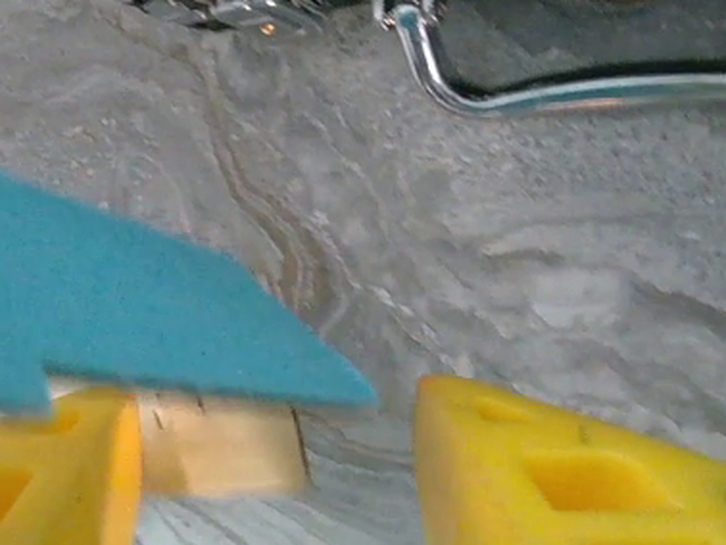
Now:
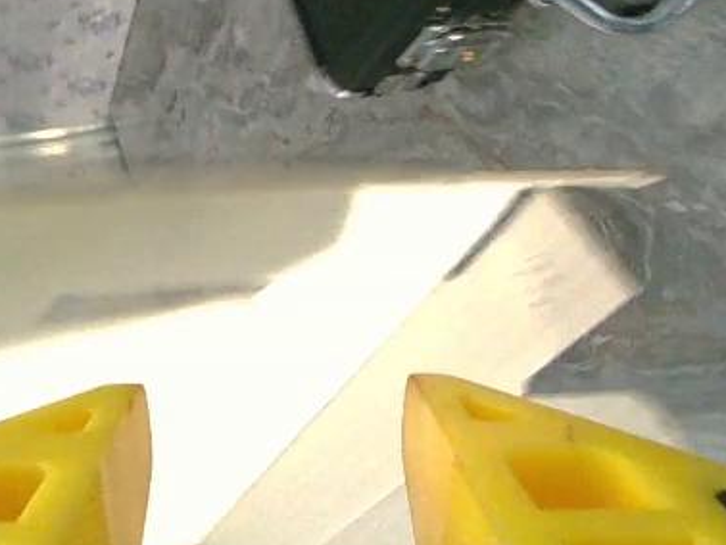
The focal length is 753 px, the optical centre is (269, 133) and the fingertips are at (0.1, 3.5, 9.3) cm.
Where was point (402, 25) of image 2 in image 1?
out of view
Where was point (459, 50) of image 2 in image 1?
[264, 18]
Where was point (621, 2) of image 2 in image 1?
[452, 68]
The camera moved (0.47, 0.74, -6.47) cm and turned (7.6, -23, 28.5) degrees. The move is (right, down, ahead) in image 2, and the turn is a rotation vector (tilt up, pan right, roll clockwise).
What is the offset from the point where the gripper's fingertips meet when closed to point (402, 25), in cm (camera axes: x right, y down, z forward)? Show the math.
Match in image 1: out of view, so can't triangulate
Estimated depth ≈ 26.9 cm
Right of the camera = (x - centre x) · depth / focal length = (402 - 269) · 26.9 / 753 = 4.8 cm
Down from the camera = (y - centre y) · depth / focal length = (25 - 133) · 26.9 / 753 = -3.9 cm
From the fingertips = (right, down, depth) - fingertips = (4.8, -3.9, 26.9) - (0.1, 3.5, 9.3) = (4.7, -7.4, 17.6) cm
Between the fingers? no
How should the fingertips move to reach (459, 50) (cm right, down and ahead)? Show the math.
Match in image 1: (264, 18)
Lens distortion: small
Without the rotation = (264, 18) rotated by (-7.6, 23, -28.5) degrees = (533, 51)
Parallax in x = 533 - 459 = 74 px
Pixels from centre = 533 - 269 = 264 px
Depth = (focal length · move right - pixels from centre · move ahead) / parallax = (753 · 0.47 - 264 · (-6.47)) / 74 = (353.91 - (-1708.08)) / 74 = 2061.99 / 74 = 27.9 cm
Right of the camera = (x - centre x) · depth / focal length = (459 - 269) · 27.9 / 753 = 7.0 cm
Down from the camera = (y - centre y) · depth / focal length = (50 - 133) · 27.9 / 753 = -3.1 cm
From the fingertips = (right, down, depth) - fingertips = (7.0, -3.1, 27.9) - (0.1, 3.5, 9.3) = (6.9, -6.6, 18.6) cm
Between the fingers? no
